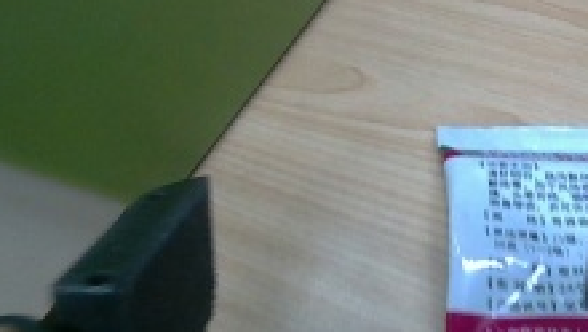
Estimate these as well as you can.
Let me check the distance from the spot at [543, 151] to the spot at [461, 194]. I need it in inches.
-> 1 inch
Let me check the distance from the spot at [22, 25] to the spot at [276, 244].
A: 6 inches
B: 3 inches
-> B
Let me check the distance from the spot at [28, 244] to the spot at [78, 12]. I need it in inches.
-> 2 inches
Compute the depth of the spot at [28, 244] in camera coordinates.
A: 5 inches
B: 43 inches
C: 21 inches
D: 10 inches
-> A
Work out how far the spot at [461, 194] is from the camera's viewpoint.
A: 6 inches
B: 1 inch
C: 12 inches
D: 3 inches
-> A
